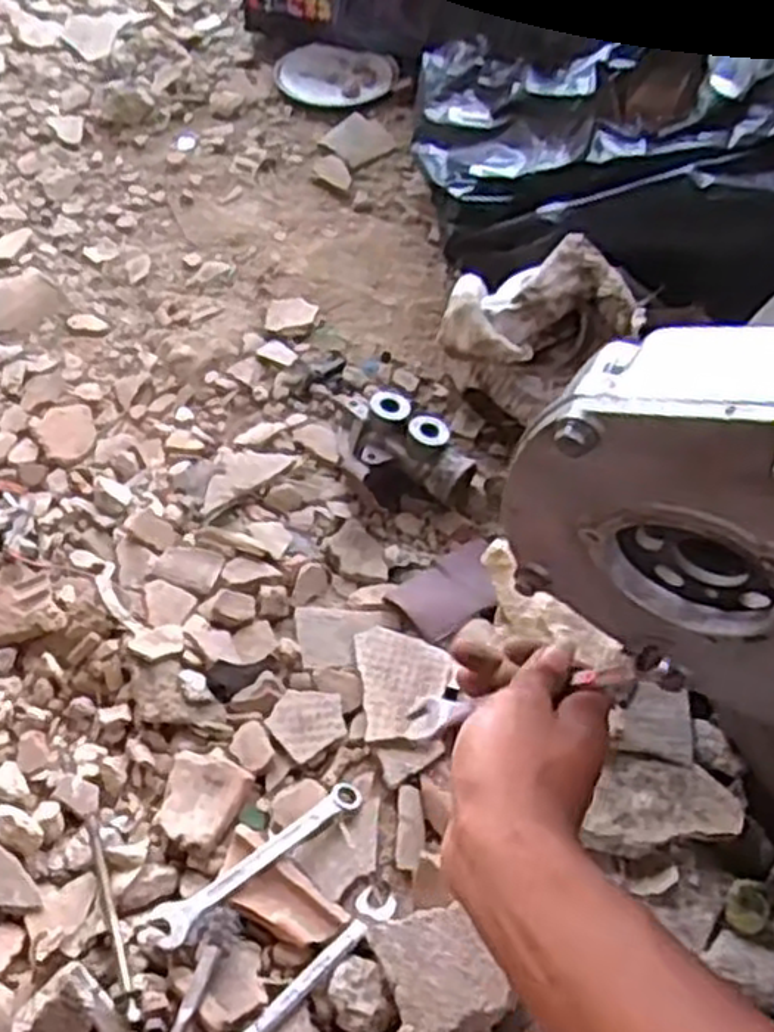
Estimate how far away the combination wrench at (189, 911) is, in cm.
60.0
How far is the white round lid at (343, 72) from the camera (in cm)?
114.4
